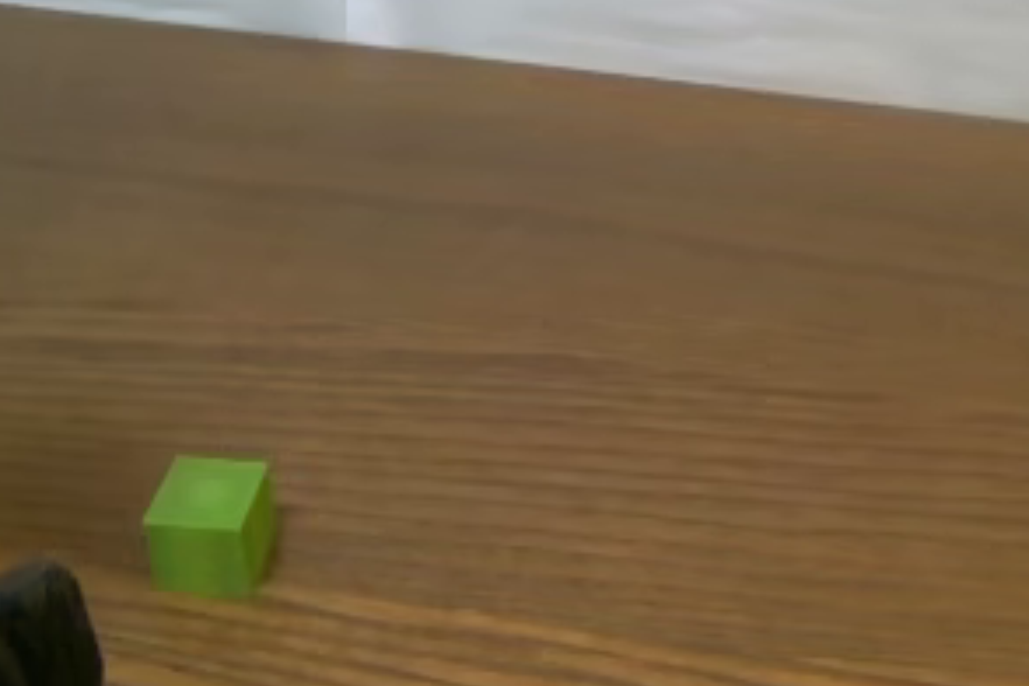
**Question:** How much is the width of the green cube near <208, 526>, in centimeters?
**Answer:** 3.3 cm

